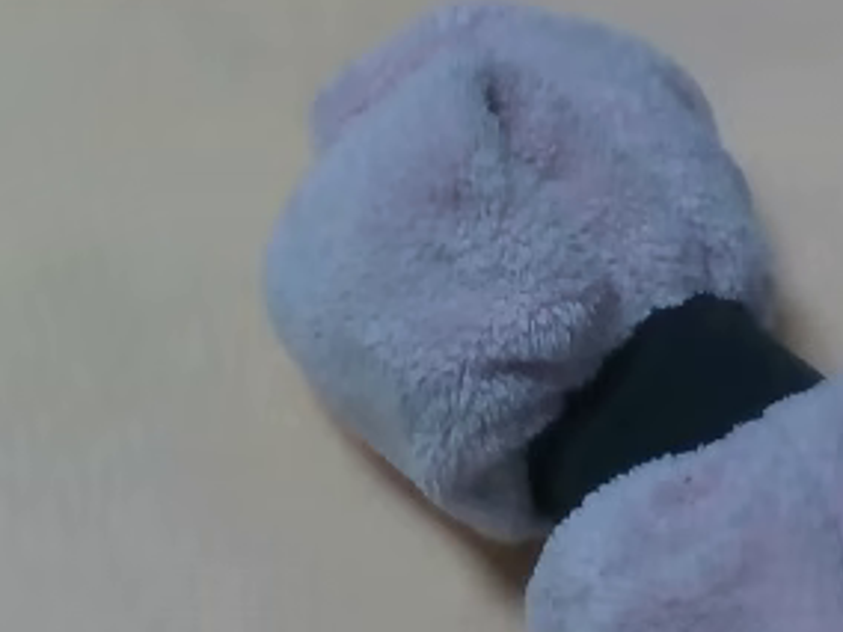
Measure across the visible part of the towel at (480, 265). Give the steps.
Real size ≈ 9.7 cm
Edge pixels: (331, 411), (679, 71)
Size in pixels = √((679 − 331)² + (411 − 71)²) = 487 px
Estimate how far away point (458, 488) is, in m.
0.34
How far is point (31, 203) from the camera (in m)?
0.44
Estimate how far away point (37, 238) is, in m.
0.43
